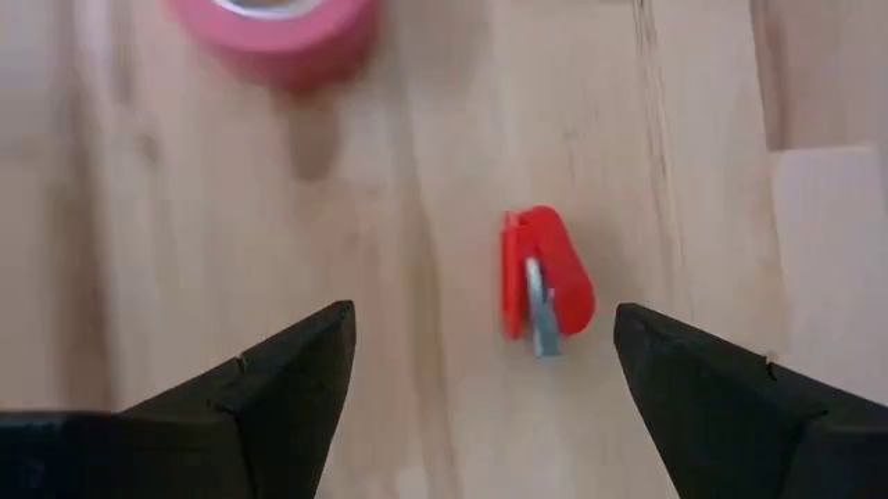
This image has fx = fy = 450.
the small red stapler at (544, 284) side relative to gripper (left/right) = Right.
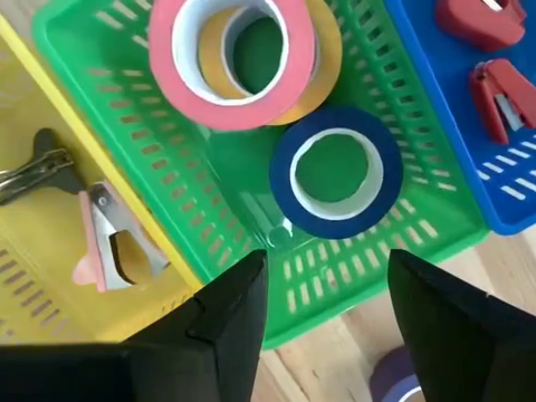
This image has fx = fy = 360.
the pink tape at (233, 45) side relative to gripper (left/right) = Left.
